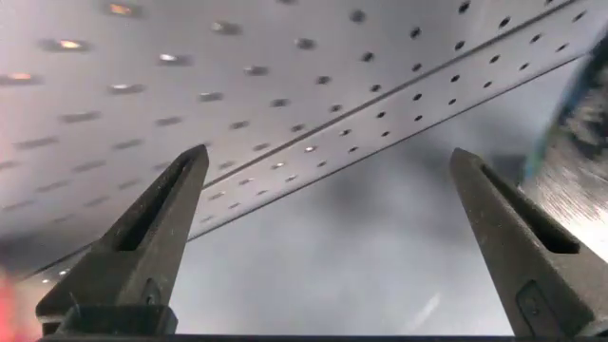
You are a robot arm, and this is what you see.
Find the depth of point 167,218. Tell me briefly.
Roughly 89 millimetres from the viewpoint.
What's the z-distance of point 519,310 from the camera? Tell me briefly.
About 85 millimetres.
I want to know how far point 313,324 is from point 588,25. Tell me briefly.
274 millimetres or so.
Between point 519,310 and point 479,14, how far is it? Tell me briefly.
About 153 millimetres apart.
Would you say point 313,324 is behind point 479,14, depth-wise, from the camera's view?
Yes
